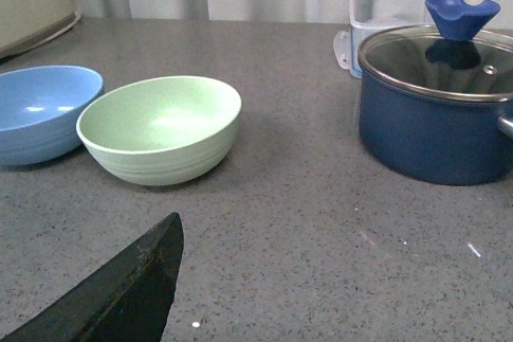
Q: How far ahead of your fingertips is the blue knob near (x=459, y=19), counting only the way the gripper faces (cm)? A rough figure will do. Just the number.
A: 27
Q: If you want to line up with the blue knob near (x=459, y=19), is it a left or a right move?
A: right
